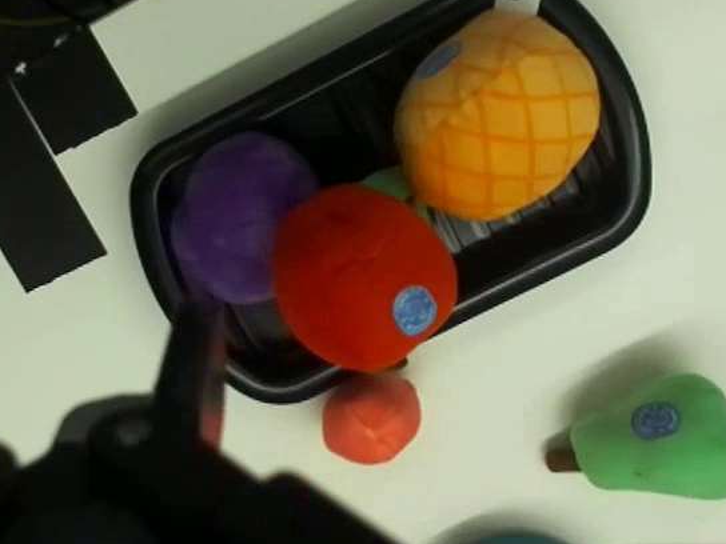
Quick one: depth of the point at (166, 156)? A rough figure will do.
About 47 centimeters
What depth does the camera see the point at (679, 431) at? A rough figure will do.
About 50 centimeters
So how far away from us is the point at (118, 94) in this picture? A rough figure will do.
About 49 centimeters
